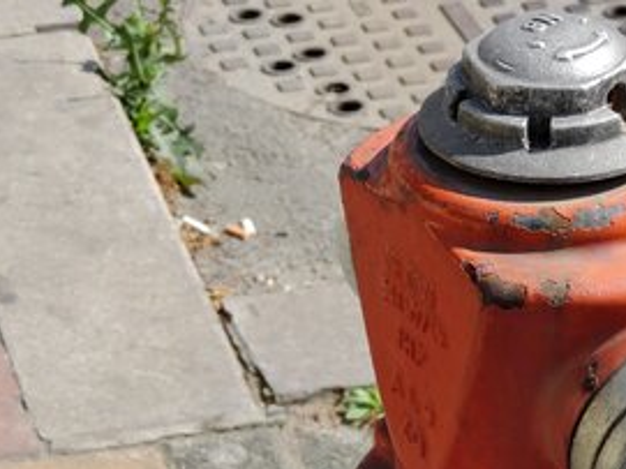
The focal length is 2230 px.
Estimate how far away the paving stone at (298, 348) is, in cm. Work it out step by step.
Edges: (228, 334), (359, 308)
Physical span ≈ 22.9 cm
Apparent span = √((359 − 228)² + (334 − 308)²) = 134 px
Distance = focal length × physical span ÷ apparent span = 2230 × 22.9 ÷ 134 = 381.1 cm
